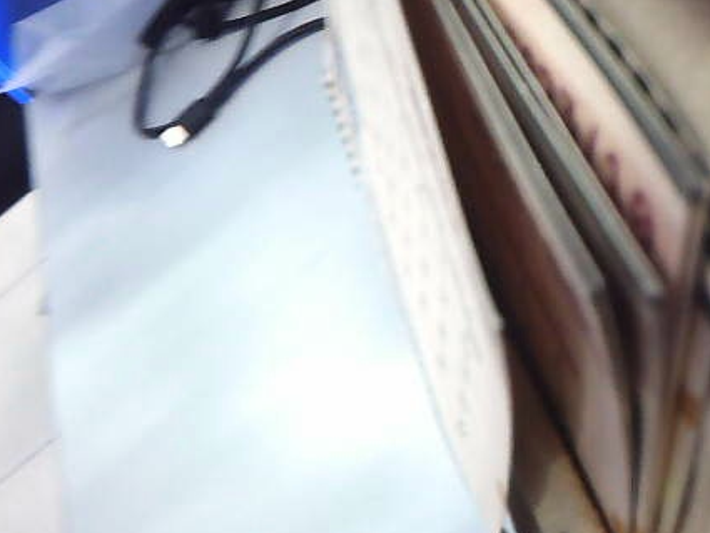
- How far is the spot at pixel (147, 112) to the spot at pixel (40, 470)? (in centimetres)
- 144.3cm.
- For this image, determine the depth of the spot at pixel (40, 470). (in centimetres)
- 163.2cm.
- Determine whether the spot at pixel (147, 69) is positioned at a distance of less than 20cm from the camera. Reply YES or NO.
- NO.
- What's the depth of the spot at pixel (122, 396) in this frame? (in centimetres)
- 28.3cm.
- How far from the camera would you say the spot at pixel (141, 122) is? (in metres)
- 0.386m.
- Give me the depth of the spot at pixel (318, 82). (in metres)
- 0.320m.
